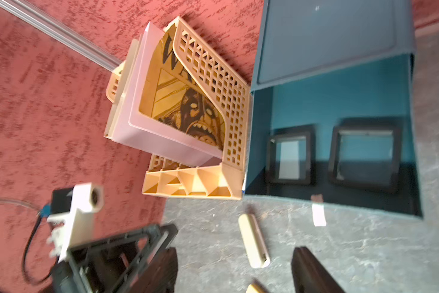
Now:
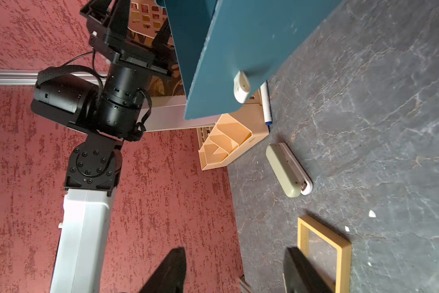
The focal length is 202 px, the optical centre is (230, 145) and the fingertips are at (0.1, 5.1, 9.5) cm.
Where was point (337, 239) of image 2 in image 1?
out of view
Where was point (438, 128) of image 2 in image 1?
[370, 265]
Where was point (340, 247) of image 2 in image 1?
out of view
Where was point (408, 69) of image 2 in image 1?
[363, 223]
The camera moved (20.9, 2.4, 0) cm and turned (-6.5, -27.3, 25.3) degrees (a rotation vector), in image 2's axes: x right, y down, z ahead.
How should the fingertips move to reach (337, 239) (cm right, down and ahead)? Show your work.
Match in image 1: out of view, so can't triangulate
Depth by eye ≈ 29.4 cm
Right of the camera ≈ 15.6 cm
Down from the camera ≈ 12.8 cm
From the fingertips = (right, down, depth) - fingertips = (15.6, 12.8, 29.4) - (0.1, 5.1, 9.5) = (15.5, 7.7, 19.9) cm
If I closed now, would that point be between the fingertips? no
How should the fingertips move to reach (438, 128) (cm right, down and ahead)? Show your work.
Match in image 1: (370, 265)
Lens distortion: small
With the camera's turn undone = (370, 265) rotated by (6.5, 27.3, -25.3) degrees = (671, 167)
Parallax in x = 671 - 438 = 233 px
Pixels from centre = 671 - 230 = 441 px
Depth = (focal length * move right - pixels from centre * move ahead) / parallax = (202 * 20.9 - 441 * 0) / 233 = (4221.8 - 0) / 233 = 4221.8 / 233 = 18.1 cm
Right of the camera = (x - centre x) * depth / focal length = (438 - 230) * 18.1 / 202 = 18.6 cm
Down from the camera = (y - centre y) * depth / focal length = (128 - 145) * 18.1 / 202 = -1.5 cm
From the fingertips = (right, down, depth) - fingertips = (18.6, -1.5, 18.1) - (0.1, 5.1, 9.5) = (18.5, -6.6, 8.6) cm
If I closed now, would that point be between the fingertips? no
